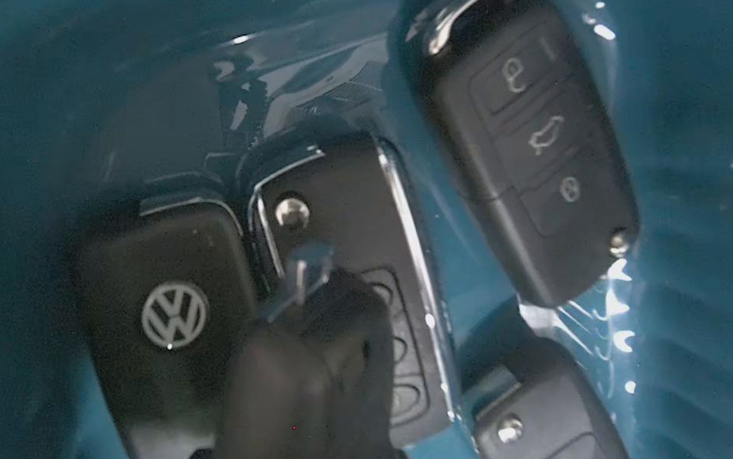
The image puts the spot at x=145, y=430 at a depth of 4.1 in.
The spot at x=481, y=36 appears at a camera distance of 4.0 in.
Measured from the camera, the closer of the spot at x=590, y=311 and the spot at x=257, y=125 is the spot at x=257, y=125.
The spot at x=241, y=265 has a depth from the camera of 3.9 in.
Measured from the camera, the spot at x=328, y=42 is 3.9 in away.
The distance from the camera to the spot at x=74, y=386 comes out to 4.1 in.
